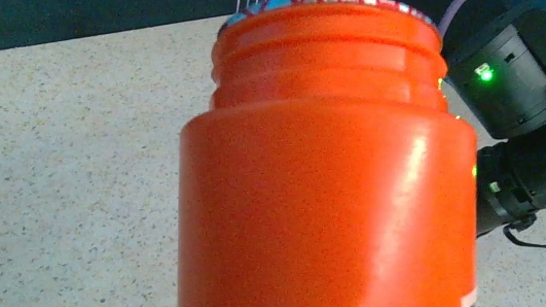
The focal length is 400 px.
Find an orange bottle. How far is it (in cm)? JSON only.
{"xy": [325, 249], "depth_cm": 4.9}
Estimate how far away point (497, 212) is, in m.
0.28
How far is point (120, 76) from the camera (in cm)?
43.7
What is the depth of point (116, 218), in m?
0.33
